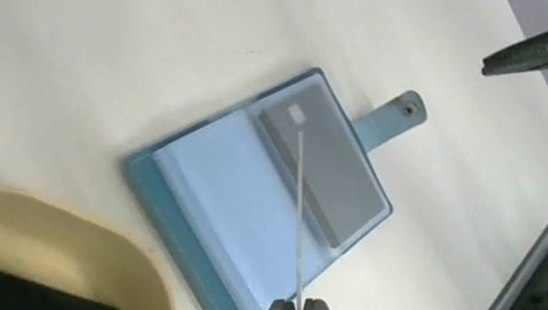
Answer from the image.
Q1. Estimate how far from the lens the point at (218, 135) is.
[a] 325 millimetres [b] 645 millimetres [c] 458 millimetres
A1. a

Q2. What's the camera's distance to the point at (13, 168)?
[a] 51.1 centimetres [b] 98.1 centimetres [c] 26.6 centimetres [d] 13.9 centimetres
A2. c

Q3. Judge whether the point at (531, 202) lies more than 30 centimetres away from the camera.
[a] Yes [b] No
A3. a

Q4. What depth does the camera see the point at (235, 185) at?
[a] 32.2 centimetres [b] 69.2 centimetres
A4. a

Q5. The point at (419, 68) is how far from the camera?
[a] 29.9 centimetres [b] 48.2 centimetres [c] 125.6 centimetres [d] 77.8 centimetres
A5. b

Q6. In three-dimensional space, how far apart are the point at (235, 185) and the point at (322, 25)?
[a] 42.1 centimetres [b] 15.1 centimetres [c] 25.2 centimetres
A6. b

